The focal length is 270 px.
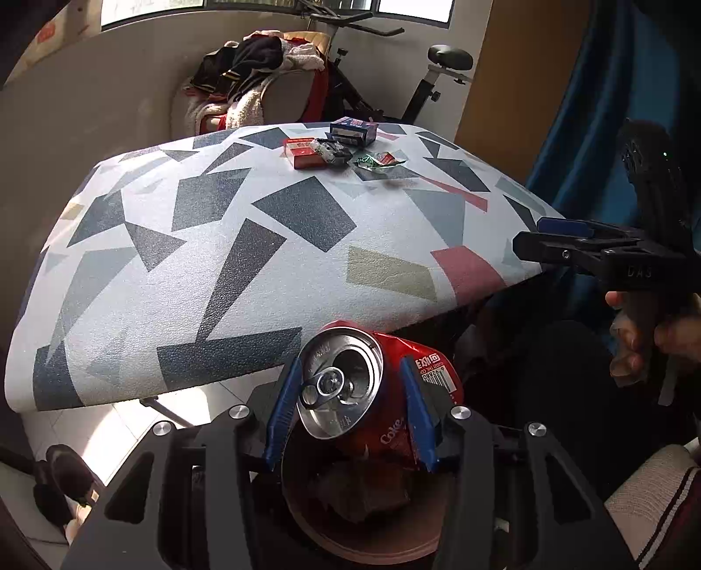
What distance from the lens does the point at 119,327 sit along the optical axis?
172mm

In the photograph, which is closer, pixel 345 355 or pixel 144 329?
pixel 345 355

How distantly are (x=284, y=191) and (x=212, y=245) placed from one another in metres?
0.129

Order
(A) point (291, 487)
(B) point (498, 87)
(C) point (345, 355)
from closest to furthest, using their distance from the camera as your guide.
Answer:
(C) point (345, 355)
(A) point (291, 487)
(B) point (498, 87)

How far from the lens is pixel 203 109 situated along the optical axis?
771mm

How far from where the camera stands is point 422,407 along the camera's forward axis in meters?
0.082

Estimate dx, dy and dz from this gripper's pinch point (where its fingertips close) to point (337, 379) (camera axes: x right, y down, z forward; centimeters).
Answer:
(-0.5, 0.4, -1.4)

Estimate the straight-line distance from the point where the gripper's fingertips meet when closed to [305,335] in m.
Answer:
0.079

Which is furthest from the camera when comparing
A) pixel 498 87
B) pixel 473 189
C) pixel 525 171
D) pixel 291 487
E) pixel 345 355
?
pixel 525 171

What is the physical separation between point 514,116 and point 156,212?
93.1 cm

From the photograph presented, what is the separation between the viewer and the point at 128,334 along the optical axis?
17.0 centimetres

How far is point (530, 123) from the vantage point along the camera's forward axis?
565 millimetres

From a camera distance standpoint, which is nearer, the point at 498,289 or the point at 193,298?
the point at 193,298

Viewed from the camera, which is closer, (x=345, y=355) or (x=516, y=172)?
(x=345, y=355)

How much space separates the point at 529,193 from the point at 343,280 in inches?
21.02

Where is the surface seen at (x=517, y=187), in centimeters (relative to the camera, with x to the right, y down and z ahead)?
(38.3, -23.7, 49.2)

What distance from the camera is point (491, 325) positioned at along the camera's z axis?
0.760 m

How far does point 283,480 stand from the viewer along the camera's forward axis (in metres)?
0.242

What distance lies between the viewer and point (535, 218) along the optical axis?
40.1cm

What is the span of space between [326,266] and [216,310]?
0.107 m

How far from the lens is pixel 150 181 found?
332 mm

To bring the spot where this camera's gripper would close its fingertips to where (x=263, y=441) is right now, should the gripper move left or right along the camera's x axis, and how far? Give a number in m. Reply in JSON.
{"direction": "left", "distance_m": 0.025}

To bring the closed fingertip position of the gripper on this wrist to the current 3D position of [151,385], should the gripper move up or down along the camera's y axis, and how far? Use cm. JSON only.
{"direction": "down", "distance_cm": 3.7}

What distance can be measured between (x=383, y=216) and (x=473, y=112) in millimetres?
684

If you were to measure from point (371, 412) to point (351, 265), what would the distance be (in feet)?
0.554

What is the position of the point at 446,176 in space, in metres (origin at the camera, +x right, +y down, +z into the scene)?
(0.178, -0.209, 0.438)

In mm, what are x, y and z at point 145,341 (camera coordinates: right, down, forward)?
(-165, 41, 171)
